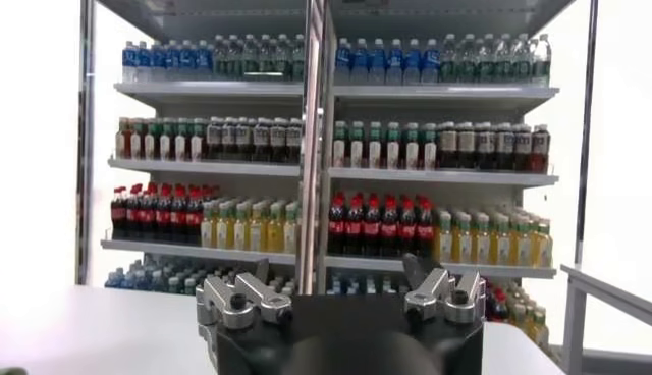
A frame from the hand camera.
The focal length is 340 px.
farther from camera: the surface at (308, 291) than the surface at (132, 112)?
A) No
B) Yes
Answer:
A)
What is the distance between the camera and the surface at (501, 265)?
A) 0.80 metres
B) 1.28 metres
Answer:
B)
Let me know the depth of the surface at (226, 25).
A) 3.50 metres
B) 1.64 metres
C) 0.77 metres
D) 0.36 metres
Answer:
B)
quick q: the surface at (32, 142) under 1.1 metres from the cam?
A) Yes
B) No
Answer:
B)
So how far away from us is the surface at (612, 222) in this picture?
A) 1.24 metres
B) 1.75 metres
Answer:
B)
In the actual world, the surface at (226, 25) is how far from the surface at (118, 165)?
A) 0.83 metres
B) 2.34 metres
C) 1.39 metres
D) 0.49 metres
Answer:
A)
